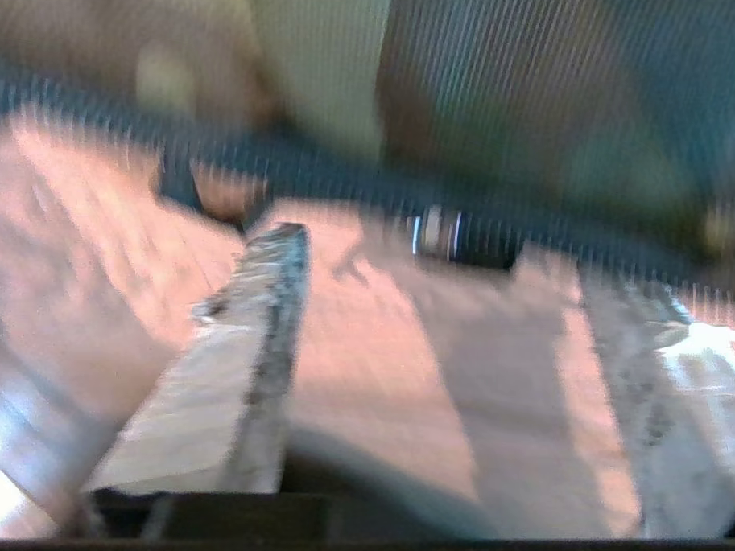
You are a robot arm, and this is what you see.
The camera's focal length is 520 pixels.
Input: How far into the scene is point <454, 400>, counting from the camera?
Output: about 362 millimeters
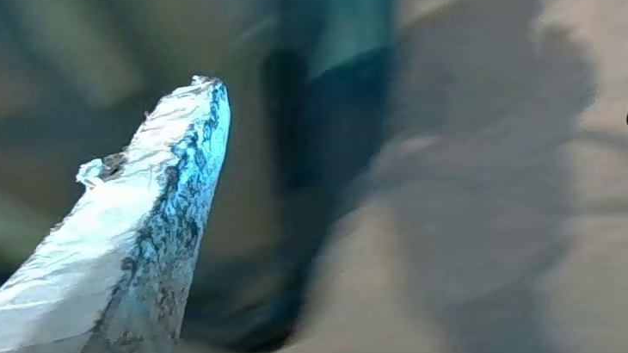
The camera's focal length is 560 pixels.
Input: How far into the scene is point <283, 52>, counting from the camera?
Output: about 352 millimeters
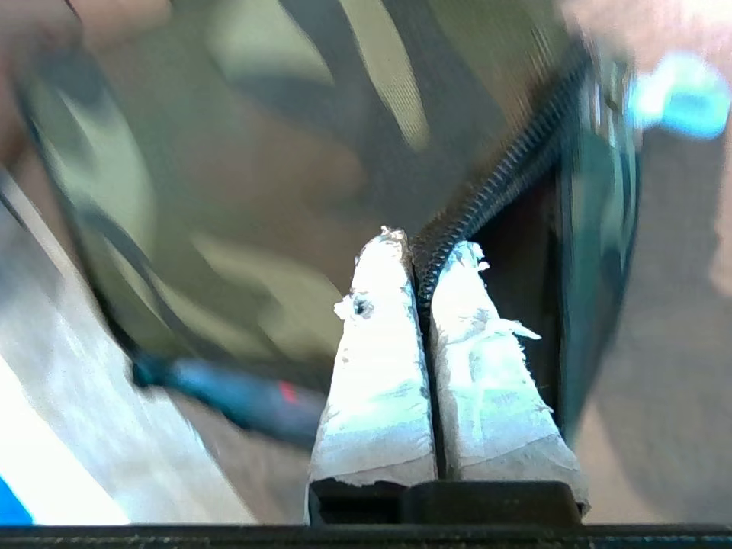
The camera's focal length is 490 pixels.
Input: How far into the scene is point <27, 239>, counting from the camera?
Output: about 716 millimeters
